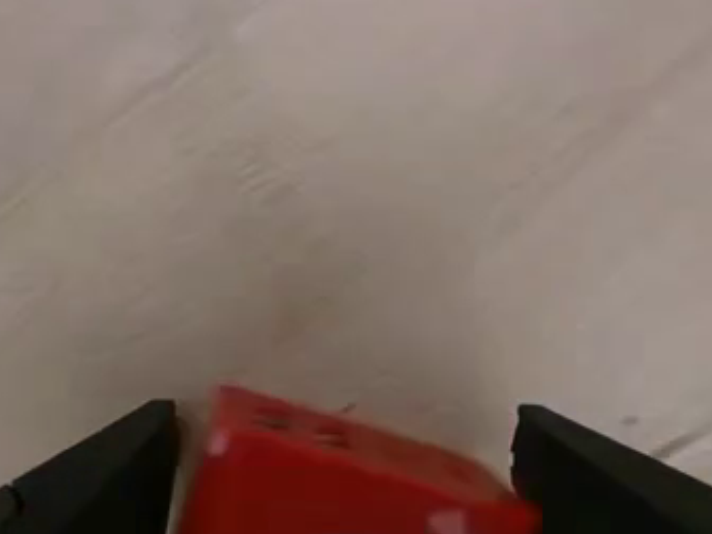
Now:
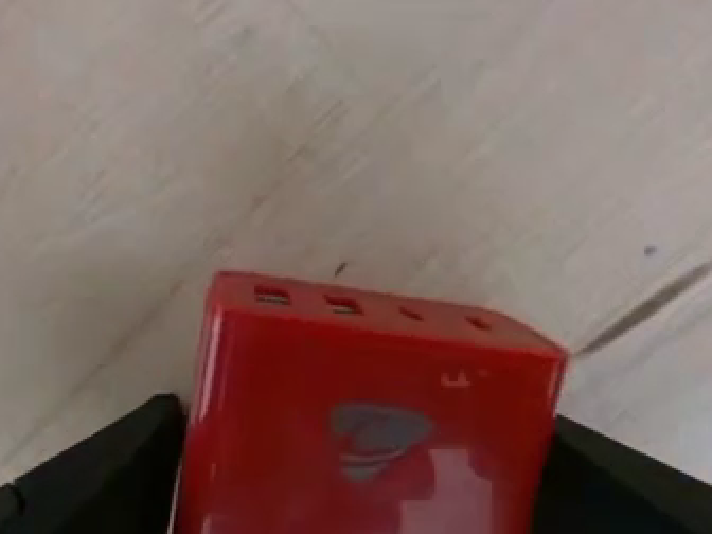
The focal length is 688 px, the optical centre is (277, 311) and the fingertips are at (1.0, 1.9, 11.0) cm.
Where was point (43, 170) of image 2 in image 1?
[81, 291]
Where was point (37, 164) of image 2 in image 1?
[76, 285]
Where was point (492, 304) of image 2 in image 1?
[481, 455]
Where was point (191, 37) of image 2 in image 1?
[232, 189]
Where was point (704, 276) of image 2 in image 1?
[681, 448]
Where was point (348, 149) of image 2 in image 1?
[362, 302]
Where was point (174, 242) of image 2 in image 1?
[196, 366]
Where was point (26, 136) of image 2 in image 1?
[70, 260]
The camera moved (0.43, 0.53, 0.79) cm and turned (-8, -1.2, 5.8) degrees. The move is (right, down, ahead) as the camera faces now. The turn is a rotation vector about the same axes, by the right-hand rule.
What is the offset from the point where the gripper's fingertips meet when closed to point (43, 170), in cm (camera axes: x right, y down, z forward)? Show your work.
In image 1: (81, 291)
Lens distortion: small
Without the rotation = (81, 291) rotated by (8, 1.2, -5.8) degrees = (88, 214)
Disparity in x = 88 − 43 = 45 px
Pixels from centre = 88 − 277 = -189 px
Depth = (focal length × move right − pixels from centre × move ahead) / disparity = (688 × 0.43 − (-189) × 0.79) / 45 = (295.84 − (-149.31)) / 45 = 445.15 / 45 = 9.9 cm
Right of the camera = (x − centre x) × depth / focal length = (43 − 277) × 9.9 / 688 = -3.4 cm
Down from the camera = (y − centre y) × depth / focal length = (170 − 311) × 9.9 / 688 = -2.0 cm
From the fingertips = (right, down, depth) − fingertips = (-3.4, -2.0, 9.9) − (1.0, 1.9, 11.0) = (-4.4, -3.9, -1.1) cm
If I closed now, would that point be between the fingertips? no
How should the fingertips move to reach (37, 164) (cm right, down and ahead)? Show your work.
In image 1: (76, 285)
Lens distortion: small
Without the rotation = (76, 285) rotated by (8, 1.2, -5.8) degrees = (83, 208)
Disparity in x = 83 − 37 = 46 px
Pixels from centre = 83 − 277 = -194 px
Depth = (focal length × move right − pixels from centre × move ahead) / disparity = (688 × 0.43 − (-194) × 0.79) / 46 = (295.84 − (-153.26)) / 46 = 449.1 / 46 = 9.8 cm
Right of the camera = (x − centre x) × depth / focal length = (37 − 277) × 9.8 / 688 = -3.4 cm
Down from the camera = (y − centre y) × depth / focal length = (164 − 311) × 9.8 / 688 = -2.1 cm
From the fingertips = (right, down, depth) − fingertips = (-3.4, -2.1, 9.8) − (1.0, 1.9, 11.0) = (-4.4, -4.0, -1.2) cm
If I closed now, would that point be between the fingertips? no
